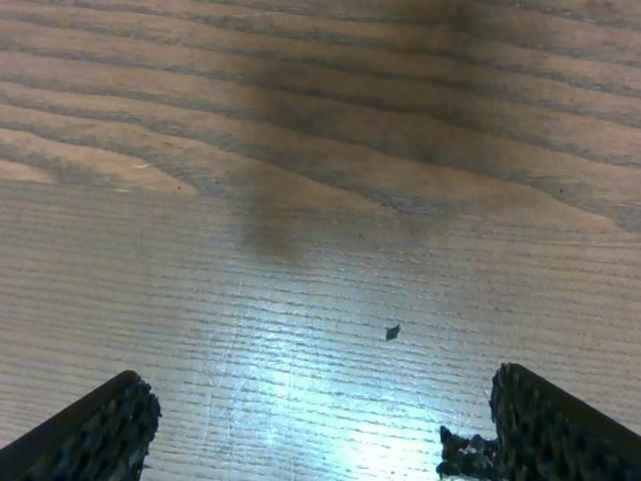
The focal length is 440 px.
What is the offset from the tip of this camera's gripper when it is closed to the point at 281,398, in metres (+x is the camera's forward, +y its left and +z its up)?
(0.083, 0.015, -0.031)

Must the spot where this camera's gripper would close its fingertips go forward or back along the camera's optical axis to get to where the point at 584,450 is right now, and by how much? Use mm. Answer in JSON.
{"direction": "back", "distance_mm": 31}

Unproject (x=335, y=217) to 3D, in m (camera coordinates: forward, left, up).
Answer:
(0.168, -0.006, 0.009)

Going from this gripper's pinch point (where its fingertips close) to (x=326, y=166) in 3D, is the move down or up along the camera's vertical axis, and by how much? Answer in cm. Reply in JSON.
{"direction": "up", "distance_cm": 6.2}

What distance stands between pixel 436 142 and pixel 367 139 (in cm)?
2.5

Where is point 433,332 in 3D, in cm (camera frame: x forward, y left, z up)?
(17.0, -4.4, -3.6)

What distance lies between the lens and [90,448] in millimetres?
71

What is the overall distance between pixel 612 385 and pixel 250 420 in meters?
0.144

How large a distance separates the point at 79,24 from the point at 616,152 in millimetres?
208

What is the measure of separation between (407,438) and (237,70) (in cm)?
16.1

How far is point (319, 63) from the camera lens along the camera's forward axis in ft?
0.530

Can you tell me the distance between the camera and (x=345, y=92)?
0.531 feet

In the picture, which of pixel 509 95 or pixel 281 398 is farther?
pixel 281 398

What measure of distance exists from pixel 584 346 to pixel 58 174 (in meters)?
0.219

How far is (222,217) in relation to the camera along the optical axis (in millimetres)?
171

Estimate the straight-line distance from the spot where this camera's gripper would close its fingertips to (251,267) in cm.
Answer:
8.5

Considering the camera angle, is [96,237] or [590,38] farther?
[96,237]

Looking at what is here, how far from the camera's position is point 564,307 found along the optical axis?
16.5 centimetres

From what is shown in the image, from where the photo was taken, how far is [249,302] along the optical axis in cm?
17.4

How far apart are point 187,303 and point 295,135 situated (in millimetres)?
80

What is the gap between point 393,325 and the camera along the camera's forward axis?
0.560 ft

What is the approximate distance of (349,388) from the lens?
175 millimetres

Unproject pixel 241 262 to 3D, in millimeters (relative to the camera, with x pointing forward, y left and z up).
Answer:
(173, 32, -9)

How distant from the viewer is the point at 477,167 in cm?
16.1
